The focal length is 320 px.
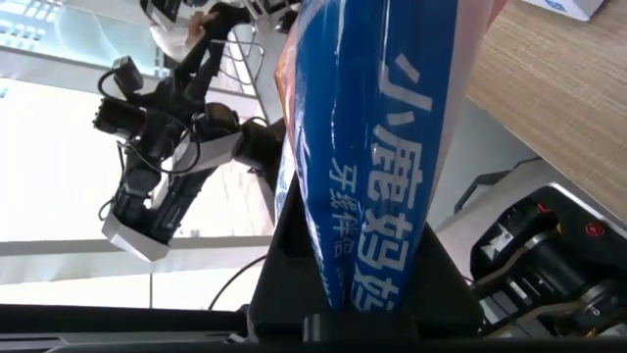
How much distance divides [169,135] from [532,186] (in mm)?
844

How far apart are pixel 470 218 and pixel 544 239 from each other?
0.209 meters

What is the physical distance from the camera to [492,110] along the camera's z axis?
353mm

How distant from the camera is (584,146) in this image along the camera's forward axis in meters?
0.279

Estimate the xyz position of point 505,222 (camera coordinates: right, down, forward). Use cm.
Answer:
(52.8, 12.9, 87.9)

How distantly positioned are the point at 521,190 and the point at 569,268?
0.676ft

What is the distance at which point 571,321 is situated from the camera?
766 millimetres

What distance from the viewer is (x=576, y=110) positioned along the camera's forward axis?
0.937 ft

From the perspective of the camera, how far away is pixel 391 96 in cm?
5.1

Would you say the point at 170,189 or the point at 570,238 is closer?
the point at 170,189

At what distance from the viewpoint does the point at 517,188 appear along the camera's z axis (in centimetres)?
84.8

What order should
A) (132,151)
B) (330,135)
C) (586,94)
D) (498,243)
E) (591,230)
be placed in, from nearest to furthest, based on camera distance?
1. (330,135)
2. (586,94)
3. (132,151)
4. (591,230)
5. (498,243)

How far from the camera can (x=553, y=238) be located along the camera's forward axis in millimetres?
782

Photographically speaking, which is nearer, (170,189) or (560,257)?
(170,189)

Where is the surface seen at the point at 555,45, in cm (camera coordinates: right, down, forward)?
(23.1, -12.3, 30.4)

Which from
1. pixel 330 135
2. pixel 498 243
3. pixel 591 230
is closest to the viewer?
pixel 330 135

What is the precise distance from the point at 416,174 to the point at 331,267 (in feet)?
0.084

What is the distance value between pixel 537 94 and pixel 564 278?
2.210ft

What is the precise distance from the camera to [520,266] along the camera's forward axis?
841mm

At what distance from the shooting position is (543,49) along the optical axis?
1.028 ft

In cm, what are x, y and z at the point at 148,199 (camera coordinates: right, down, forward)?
(-30.0, 4.5, 58.6)

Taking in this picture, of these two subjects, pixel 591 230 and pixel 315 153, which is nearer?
pixel 315 153
